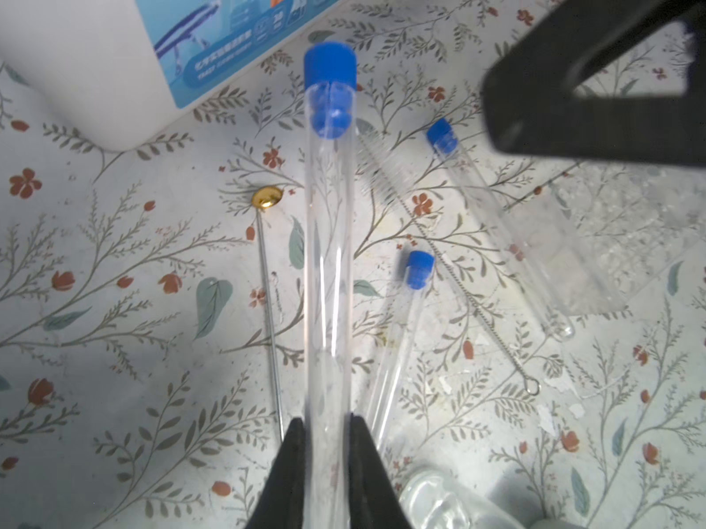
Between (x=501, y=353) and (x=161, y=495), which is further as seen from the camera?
(x=501, y=353)

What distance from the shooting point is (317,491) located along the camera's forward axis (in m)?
0.086

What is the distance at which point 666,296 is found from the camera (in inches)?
9.46

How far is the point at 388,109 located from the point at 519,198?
0.376ft

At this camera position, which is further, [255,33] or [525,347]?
[525,347]

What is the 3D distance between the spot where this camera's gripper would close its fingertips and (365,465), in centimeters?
2.5

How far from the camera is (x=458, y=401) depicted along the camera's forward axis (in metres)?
0.186

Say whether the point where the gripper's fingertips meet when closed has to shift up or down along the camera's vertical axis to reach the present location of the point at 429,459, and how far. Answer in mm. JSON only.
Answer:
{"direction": "down", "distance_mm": 53}

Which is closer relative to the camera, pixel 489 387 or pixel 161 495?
pixel 161 495

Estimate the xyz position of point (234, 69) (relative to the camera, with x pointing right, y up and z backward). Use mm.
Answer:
(-76, 116, -182)

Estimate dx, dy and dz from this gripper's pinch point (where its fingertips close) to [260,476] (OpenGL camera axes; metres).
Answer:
(-0.039, -0.053, -0.058)

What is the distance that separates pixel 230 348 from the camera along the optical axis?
161mm

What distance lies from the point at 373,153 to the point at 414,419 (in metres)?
0.163

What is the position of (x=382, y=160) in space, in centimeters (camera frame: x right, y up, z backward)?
(2.0, 6.8, -21.2)

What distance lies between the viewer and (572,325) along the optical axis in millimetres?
215

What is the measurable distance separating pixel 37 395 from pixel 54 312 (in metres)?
0.039

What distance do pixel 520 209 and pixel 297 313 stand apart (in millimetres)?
176

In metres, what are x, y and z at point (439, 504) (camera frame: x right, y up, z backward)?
(0.047, -0.124, -0.170)

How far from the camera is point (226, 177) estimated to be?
183 mm

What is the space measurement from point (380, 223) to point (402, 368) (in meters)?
0.087

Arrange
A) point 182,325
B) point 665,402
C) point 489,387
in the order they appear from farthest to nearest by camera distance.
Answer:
point 665,402, point 489,387, point 182,325

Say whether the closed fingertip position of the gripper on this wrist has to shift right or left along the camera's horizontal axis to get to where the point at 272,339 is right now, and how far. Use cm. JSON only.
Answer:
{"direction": "left", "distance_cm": 3.7}

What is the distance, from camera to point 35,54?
0.099 m

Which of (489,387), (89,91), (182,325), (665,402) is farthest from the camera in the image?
(665,402)

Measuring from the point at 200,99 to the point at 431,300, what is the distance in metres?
0.189

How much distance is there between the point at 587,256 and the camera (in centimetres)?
23.0

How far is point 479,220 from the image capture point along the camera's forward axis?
0.719 feet
